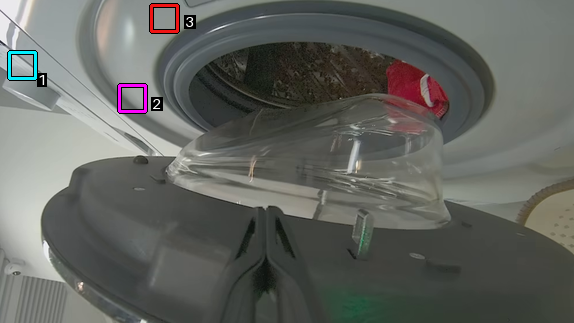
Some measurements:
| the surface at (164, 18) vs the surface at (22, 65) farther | The surface at (22, 65). |
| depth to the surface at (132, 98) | 29.8 centimeters. |
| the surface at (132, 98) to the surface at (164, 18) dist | 14.1 centimeters. |
